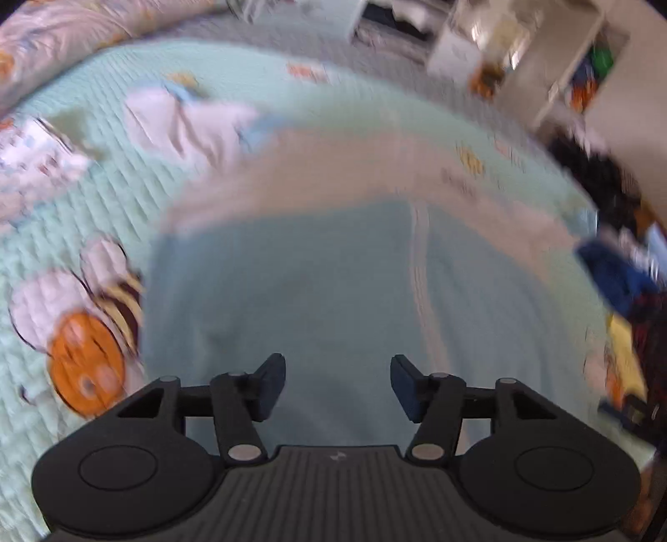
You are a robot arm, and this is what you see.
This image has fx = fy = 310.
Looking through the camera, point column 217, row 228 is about twenty-three centimetres away.
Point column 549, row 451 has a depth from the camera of five centimetres.
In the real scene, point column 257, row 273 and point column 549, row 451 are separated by twenty centimetres, point to point.
